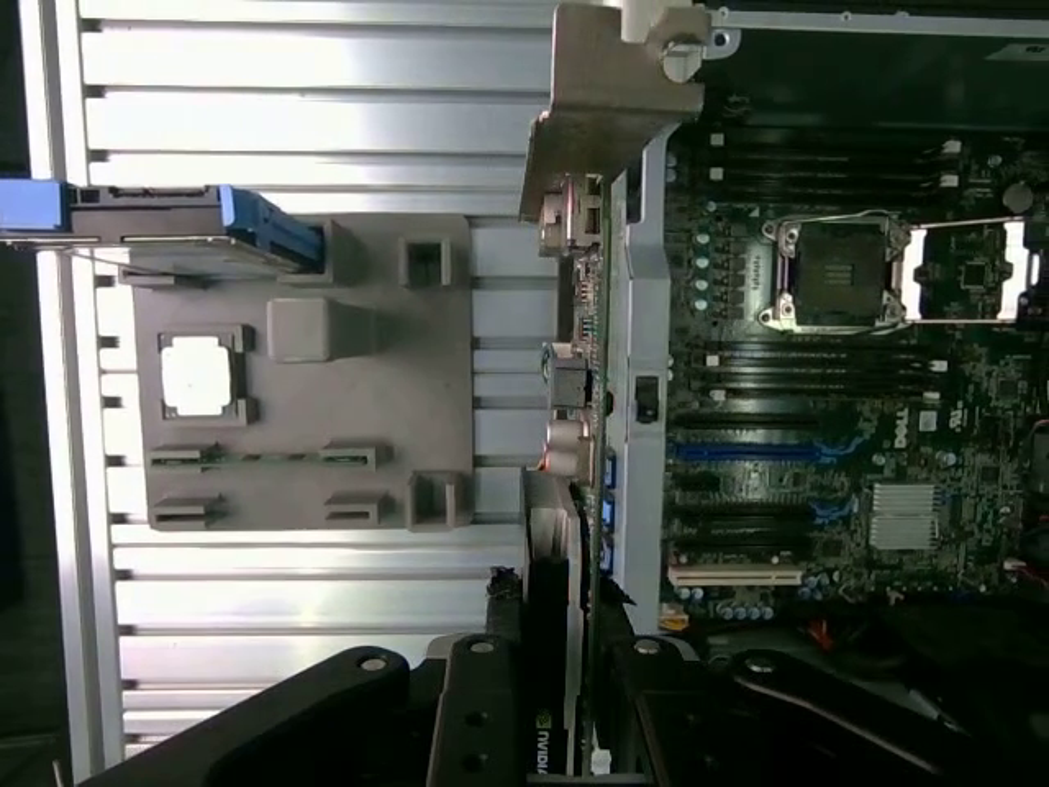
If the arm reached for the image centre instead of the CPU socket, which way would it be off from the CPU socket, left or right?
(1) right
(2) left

2

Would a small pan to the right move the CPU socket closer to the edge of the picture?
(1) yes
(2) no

2

